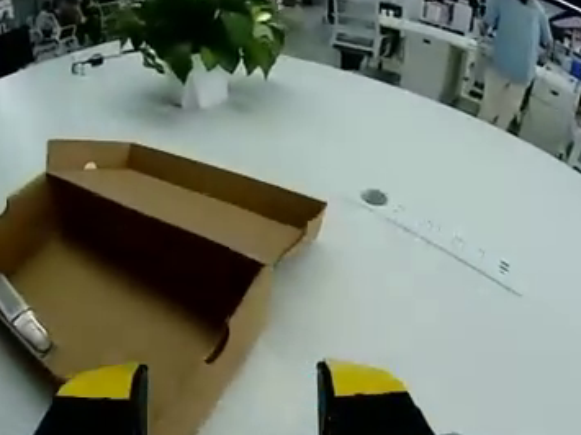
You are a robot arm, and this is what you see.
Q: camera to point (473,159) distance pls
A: around 24.9 inches
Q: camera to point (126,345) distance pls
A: around 10.7 inches
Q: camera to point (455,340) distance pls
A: around 12.3 inches
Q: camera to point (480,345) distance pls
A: around 12.1 inches
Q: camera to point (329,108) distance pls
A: around 29.8 inches
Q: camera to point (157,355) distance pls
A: around 10.6 inches
